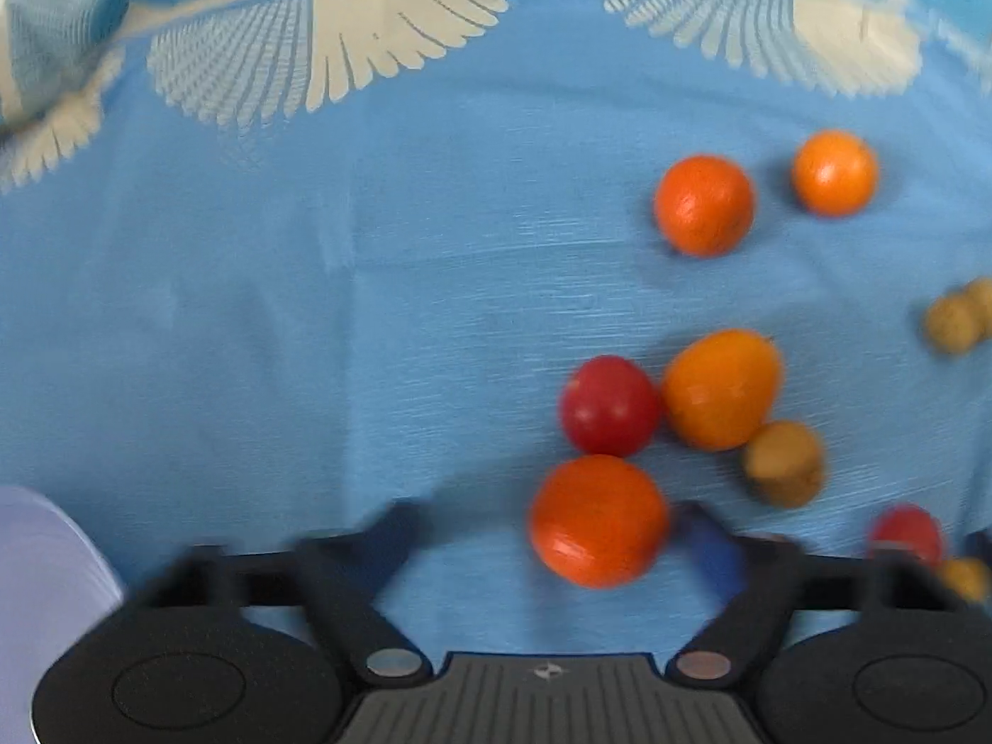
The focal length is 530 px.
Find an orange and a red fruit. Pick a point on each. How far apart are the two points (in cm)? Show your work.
Orange: at (598, 522), depth ≈ 12.9 cm
Red fruit: at (610, 406), depth ≈ 14.8 cm
Offset in the image plane ≈ 2.9 cm
Depth offset = 14.8 - 12.9 = 1.9 cm
Distance = sqrt(offset in the image plane^2 + depth offset^2) = sqrt(2.9^2 + 1.9^2) = 3.5 cm
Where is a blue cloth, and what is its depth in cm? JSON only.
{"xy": [354, 306], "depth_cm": 17.9}
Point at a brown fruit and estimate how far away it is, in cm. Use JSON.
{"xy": [784, 464], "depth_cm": 14.3}
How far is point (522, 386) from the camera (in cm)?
17.0
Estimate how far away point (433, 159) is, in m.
0.203
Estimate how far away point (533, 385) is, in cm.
17.0
